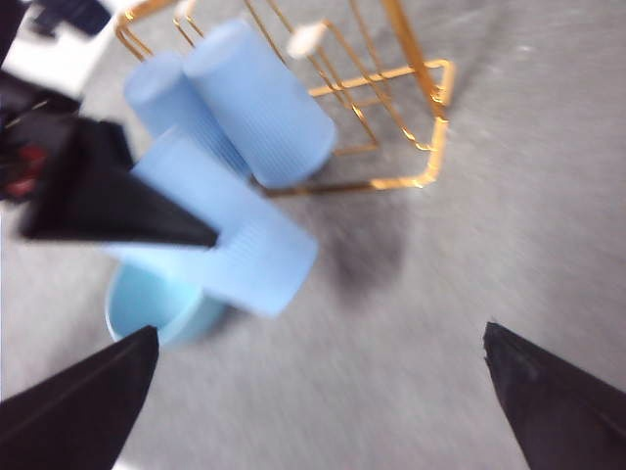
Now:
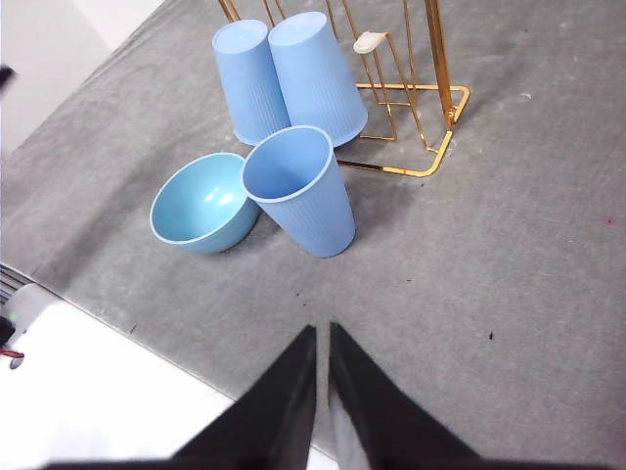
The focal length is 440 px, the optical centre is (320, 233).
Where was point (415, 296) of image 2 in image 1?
[452, 347]
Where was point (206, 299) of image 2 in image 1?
[198, 398]
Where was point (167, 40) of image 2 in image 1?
[112, 96]
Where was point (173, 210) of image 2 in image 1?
[138, 295]
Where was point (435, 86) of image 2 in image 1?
[408, 69]
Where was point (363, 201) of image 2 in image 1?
[356, 232]
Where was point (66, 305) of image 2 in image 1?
hidden
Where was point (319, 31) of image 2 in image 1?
[242, 44]
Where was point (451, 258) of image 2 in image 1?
[486, 284]
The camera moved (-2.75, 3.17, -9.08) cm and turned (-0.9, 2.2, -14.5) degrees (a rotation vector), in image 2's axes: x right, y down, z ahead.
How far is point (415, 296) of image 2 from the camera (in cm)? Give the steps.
Same point in image 1: (452, 347)
Lens distortion: small
With the camera's turn undone = (452, 347) rotated by (0.9, -2.2, 14.5) degrees = (402, 366)
Shift in y = 366 - 296 = 70 px
Pixels from centre = 366 - 233 = 133 px
Depth = (focal length * move down - pixels from centre * move ahead) / shift = (440 * 3.17 - 133 * (-9.08)) / 70 = (1394.8 - (-1207.64)) / 70 = 2602.44 / 70 = 37.2 cm
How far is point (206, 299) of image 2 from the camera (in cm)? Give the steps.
Same point in image 1: (198, 398)
Lens distortion: small
With the camera's turn undone = (198, 398) rotated by (0.9, -2.2, 14.5) degrees = (143, 354)
Shift in x = 143 - 206 = -63 px
Pixels from centre = 143 - 320 = -177 px
Depth = (focal length * move right - pixels from centre * move ahead) / shift = (440 * (-2.75) - (-177) * (-9.08)) / (-63) = (-1210 - 1607.16) / (-63) = -2817.16 / (-63) = 44.7 cm
